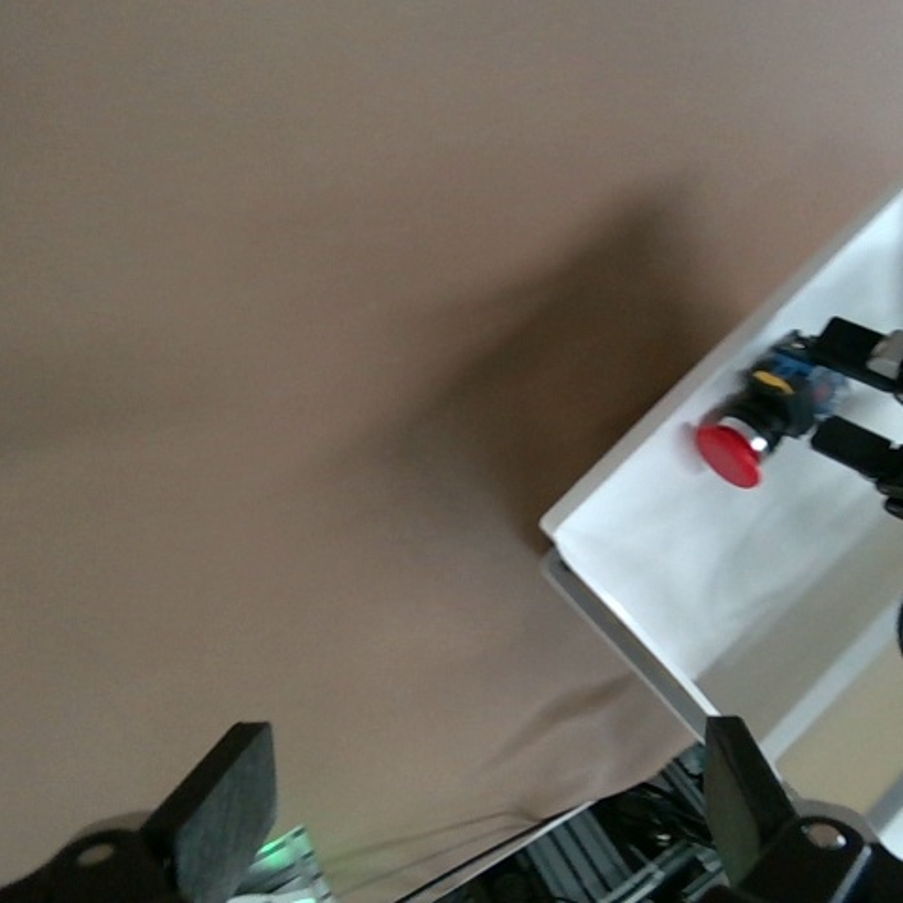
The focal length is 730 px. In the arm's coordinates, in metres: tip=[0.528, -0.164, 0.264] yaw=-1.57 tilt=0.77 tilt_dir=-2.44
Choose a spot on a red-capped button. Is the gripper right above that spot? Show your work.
Red-capped button: at (725, 446)
Going straight down, the gripper lands at: (210, 301)
Error right in the picture ≈ 0.192 m
Error up in the picture ≈ -0.067 m
Picture right, in the arm's axes = (cos(yaw), sin(yaw)) = (cos(-1.57), sin(-1.57)) = (0.001, -1.000)
Picture up, in the arm's axes = (-sin(yaw), cos(yaw)) = (1.000, 0.001)
Move = error right × picture right + error up × picture up = 0.192 × (0.001, -1.000) + (-0.067) × (1.000, 0.001) = (-0.067, -0.192) m
New position = tip + move = (0.528, -0.164) + (-0.067, -0.192) = (0.461, -0.356) m
Distance to move = √((-0.067)² + (-0.192)²) = 0.203 m
Lined up (within 0.02 m)? 0.203 ≥ 0.02, so no
